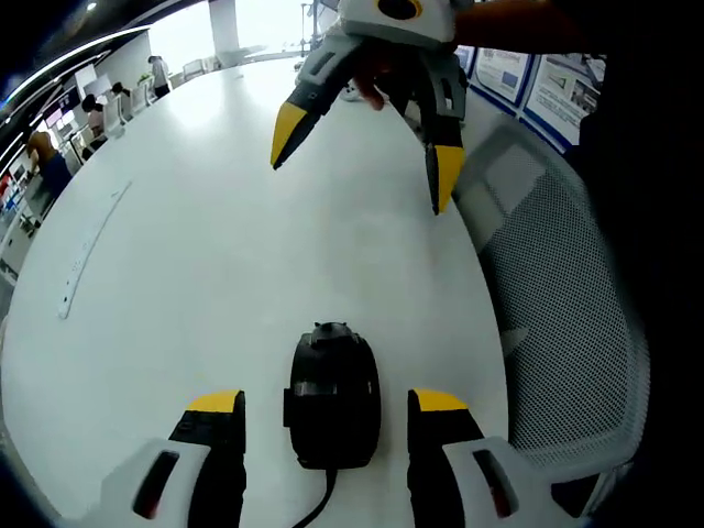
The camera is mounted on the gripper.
Estimate the distance from the camera to the case at (333,396). (Unit: centimeters) Answer: roughly 9.4 cm
Given the surface at (382,199) and the surface at (388,382), return the one farther from the camera. Answer: the surface at (382,199)
Relative to the camera, is the surface at (530,209) farther off than the surface at (216,119)? Answer: no
please estimate depth for the surface at (417,381)
(Unit: centimeters) Answer: roughly 17.5 cm
Next: depth of the surface at (230,229) minus depth of the surface at (251,306). (Unit: centimeters) Answer: roughly 4.2 cm
How far from the case at (333,396) is the surface at (530,209)? (Unit: centimeters) Answer: roughly 29.4 cm
